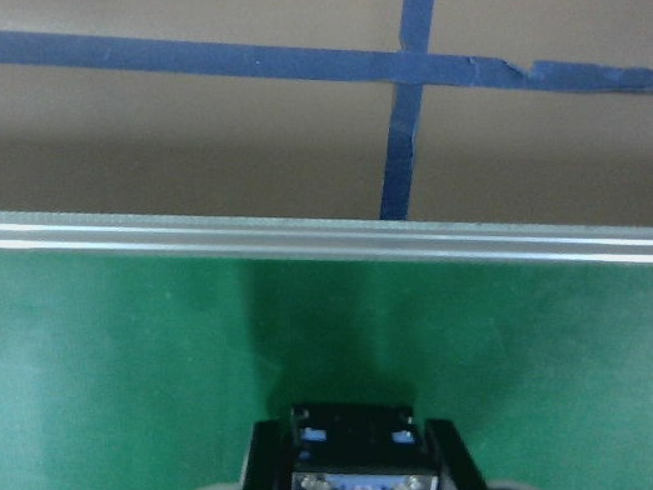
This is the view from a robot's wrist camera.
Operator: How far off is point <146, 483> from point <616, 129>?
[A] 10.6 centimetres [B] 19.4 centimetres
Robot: B
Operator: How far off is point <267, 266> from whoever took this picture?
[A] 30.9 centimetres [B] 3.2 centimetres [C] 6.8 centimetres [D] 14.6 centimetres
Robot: D
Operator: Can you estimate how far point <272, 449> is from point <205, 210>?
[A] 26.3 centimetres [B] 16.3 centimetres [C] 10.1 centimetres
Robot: C
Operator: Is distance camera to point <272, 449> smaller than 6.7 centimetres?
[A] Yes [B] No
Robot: B
